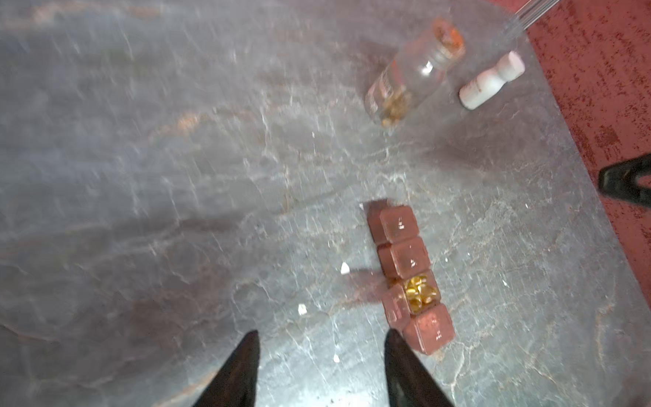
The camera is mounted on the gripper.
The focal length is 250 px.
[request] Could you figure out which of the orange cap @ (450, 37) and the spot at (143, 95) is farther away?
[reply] the orange cap @ (450, 37)
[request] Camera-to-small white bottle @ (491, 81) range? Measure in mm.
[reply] roughly 340 mm
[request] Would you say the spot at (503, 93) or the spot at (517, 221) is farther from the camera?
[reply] the spot at (503, 93)
